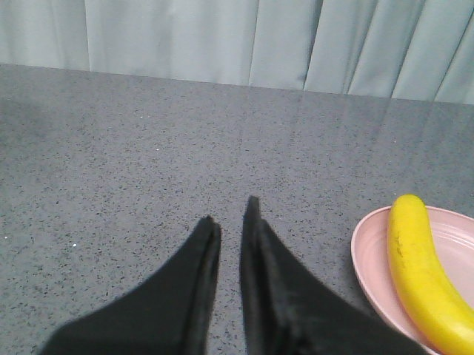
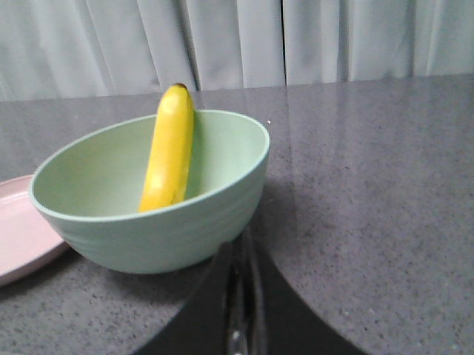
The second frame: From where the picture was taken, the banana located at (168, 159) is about 347 mm away.
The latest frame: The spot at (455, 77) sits 669 mm from the camera.
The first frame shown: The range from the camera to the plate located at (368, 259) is 355 mm.
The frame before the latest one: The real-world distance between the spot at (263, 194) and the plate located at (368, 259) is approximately 143 mm.
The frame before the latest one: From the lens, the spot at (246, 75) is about 742 mm away.
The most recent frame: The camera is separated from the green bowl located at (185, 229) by 245 mm.
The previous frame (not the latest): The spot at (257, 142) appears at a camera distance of 553 mm.
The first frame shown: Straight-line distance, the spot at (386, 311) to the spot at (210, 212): 197 mm.
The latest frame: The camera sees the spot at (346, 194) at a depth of 390 mm.
